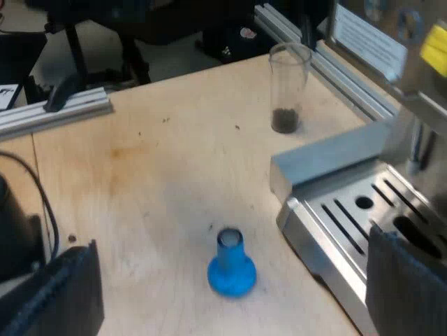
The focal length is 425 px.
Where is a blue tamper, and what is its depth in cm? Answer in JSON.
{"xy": [232, 266], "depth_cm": 40.6}
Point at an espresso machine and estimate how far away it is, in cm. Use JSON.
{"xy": [391, 63], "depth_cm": 26.7}
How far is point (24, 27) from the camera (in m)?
2.12
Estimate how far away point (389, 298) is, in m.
0.10
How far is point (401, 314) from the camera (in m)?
0.09
